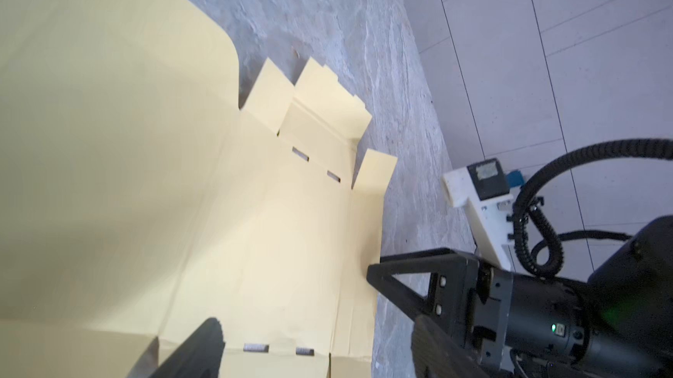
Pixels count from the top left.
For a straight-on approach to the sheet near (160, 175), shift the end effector 3.6 inches left and 0.8 inches up.
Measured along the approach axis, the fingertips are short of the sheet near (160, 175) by 3.1 inches.
